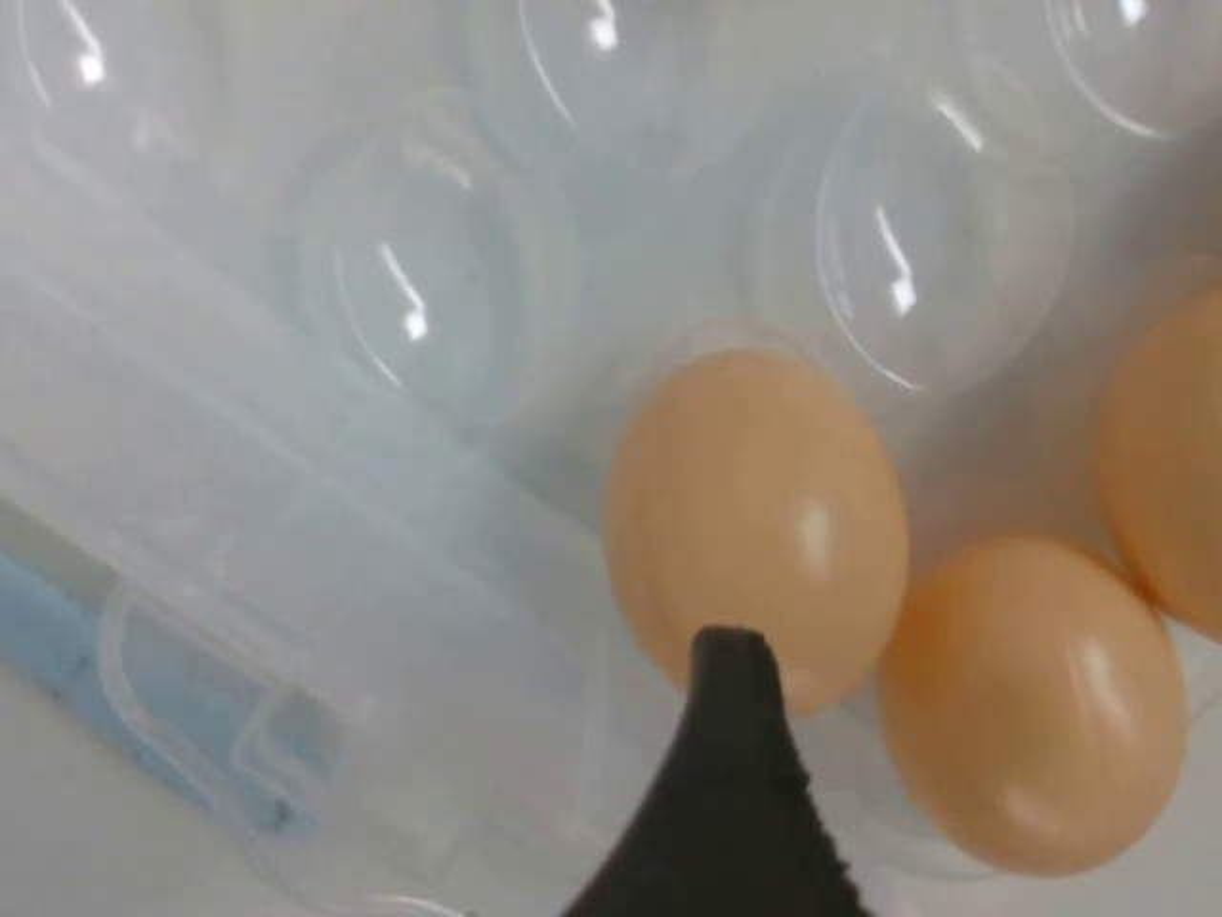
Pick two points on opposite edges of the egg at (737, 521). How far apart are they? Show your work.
True size ≈ 4.4 cm
Opposite edges: (607, 490), (908, 563)
Apparent size = sqrt((908 - 607)^2 + (563 - 490)^2) = 310 px
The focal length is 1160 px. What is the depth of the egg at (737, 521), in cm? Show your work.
Depth = focal length * true size / apparent size = 1160 * 4.4 / 310 = 16.5 cm
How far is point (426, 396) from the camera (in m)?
0.20
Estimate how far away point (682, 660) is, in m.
0.16
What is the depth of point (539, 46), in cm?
18.1
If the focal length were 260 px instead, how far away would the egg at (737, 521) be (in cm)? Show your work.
Depth = focal length * true size / apparent size = 260 * 4.4 / 310 = 3.7 cm
